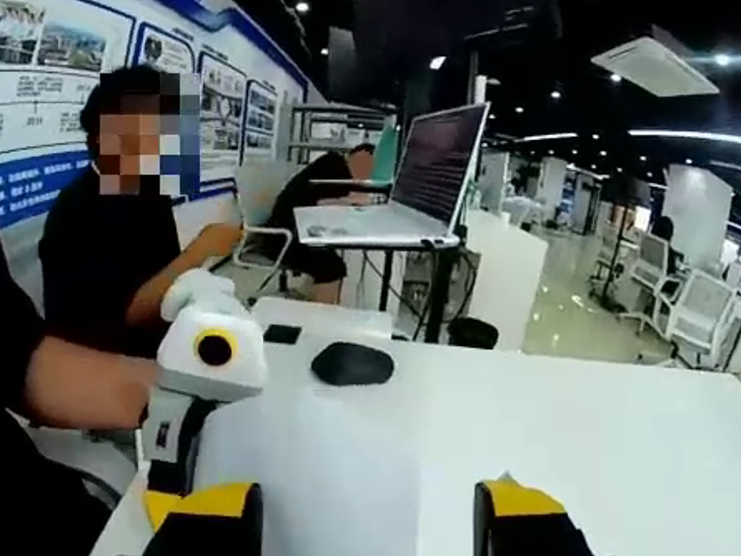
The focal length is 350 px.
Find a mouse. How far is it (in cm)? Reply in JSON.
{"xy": [353, 363], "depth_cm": 43.6}
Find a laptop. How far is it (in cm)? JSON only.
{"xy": [423, 173], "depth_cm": 67.3}
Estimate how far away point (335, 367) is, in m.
0.430
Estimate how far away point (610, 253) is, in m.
3.611
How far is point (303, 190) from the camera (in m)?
1.665
